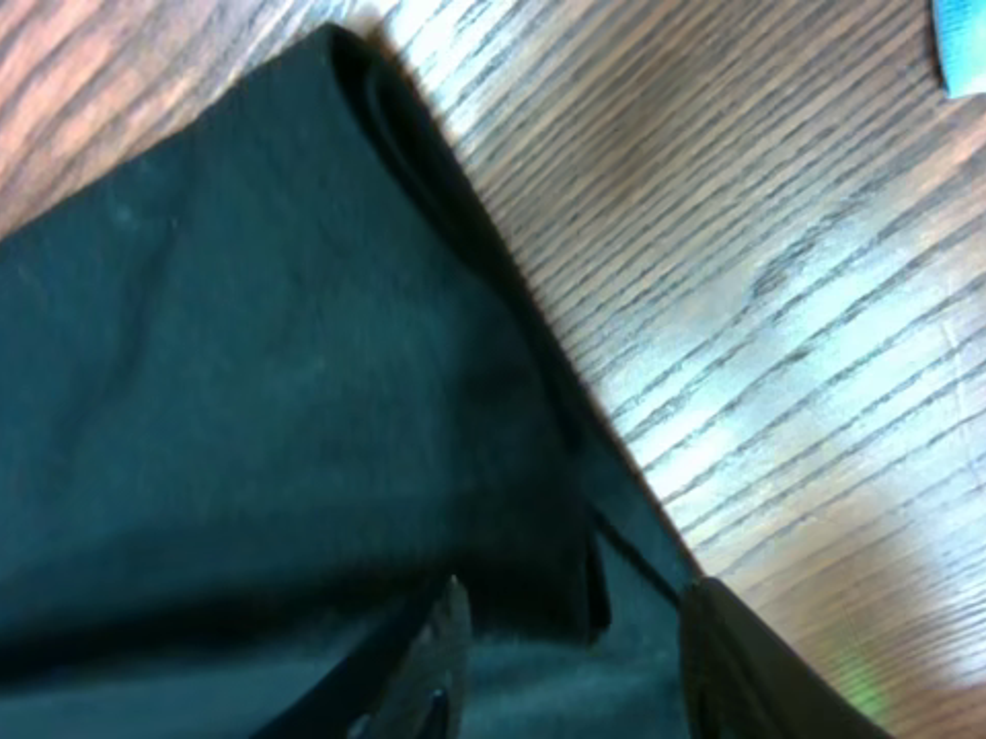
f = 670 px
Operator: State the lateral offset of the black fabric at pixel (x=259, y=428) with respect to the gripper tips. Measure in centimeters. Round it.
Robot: left 7 centimeters
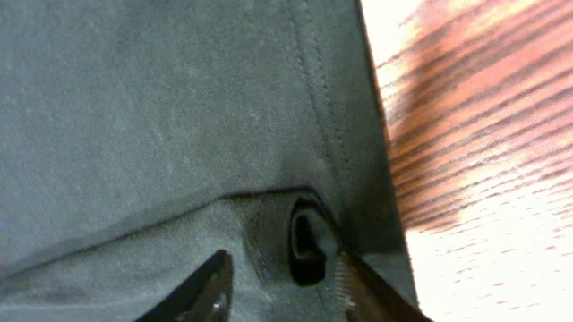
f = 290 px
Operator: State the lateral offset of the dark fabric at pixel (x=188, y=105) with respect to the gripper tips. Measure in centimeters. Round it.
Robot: left 3 centimeters
